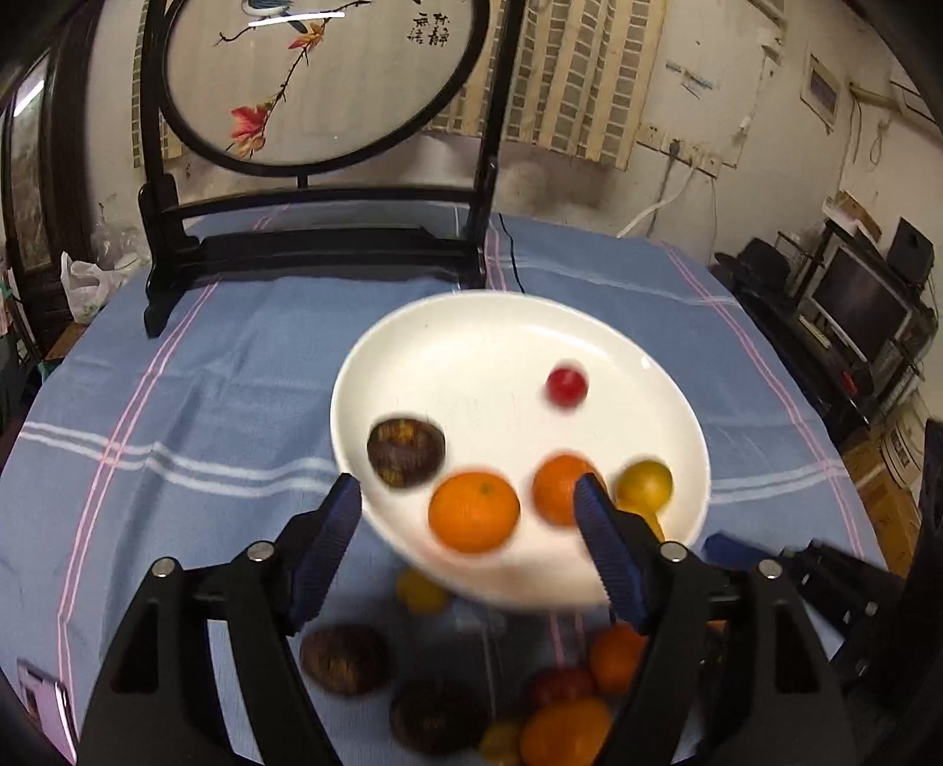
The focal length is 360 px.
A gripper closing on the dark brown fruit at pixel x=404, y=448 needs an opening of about 4 cm.
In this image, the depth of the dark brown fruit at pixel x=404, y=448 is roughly 19 cm.
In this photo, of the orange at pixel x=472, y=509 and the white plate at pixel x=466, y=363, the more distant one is the white plate.
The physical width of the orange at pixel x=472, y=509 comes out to 4 cm.
